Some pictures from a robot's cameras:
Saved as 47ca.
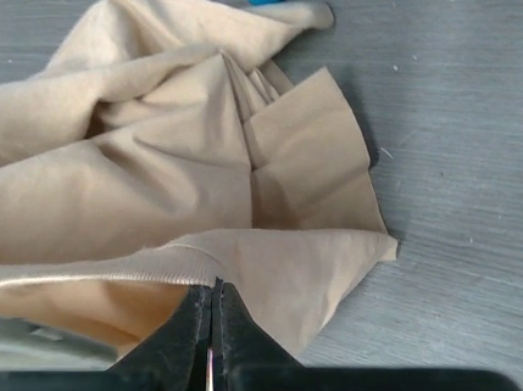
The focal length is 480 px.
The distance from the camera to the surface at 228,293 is 128 millimetres.
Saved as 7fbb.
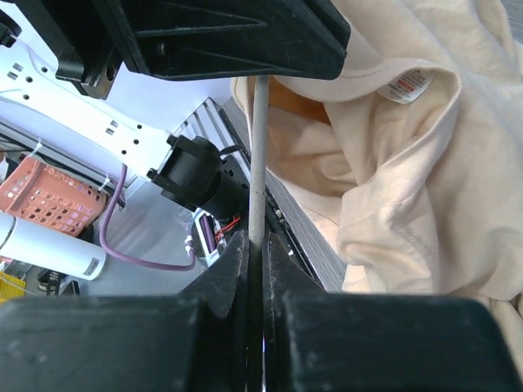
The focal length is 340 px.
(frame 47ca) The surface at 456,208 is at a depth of 285 millimetres.
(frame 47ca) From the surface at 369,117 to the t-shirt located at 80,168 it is 177 millimetres.
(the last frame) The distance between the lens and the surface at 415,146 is 178 millimetres.
